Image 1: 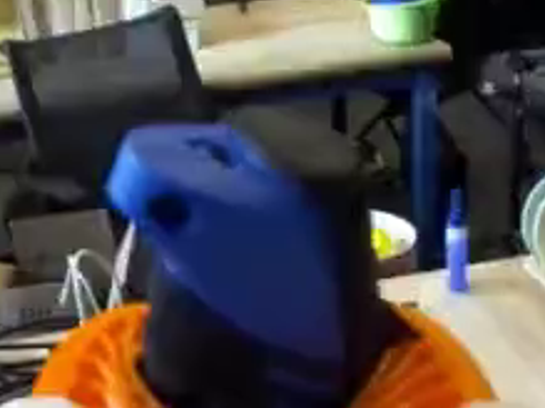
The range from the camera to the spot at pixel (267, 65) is 2.51 m.
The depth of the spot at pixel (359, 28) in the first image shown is 2.82 m.
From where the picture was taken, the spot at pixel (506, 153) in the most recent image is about 3.79 m away.
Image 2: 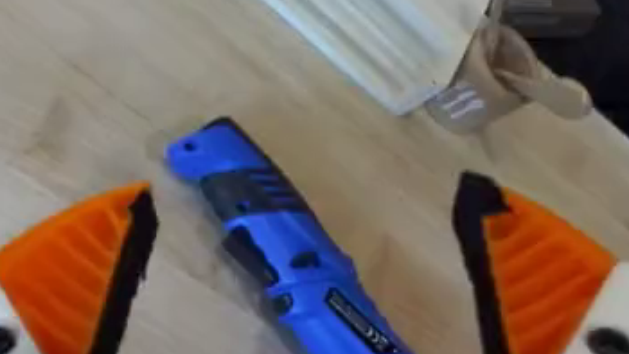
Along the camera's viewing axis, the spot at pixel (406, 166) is 0.46 m out.
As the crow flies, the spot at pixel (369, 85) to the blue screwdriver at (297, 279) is 0.17 m.
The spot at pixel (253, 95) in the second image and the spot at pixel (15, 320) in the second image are 0.30 m apart.
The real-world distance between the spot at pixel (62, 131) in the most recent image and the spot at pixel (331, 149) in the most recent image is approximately 0.17 m.
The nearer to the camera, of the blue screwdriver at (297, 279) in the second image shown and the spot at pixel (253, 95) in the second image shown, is the blue screwdriver at (297, 279) in the second image shown.
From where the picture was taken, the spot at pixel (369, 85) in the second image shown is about 0.46 m away.
